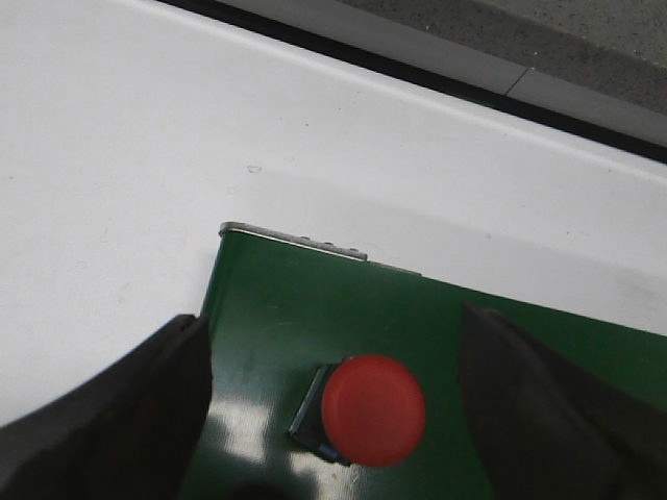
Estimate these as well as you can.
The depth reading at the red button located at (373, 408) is 185 mm.
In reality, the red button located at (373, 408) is 38 mm wide.
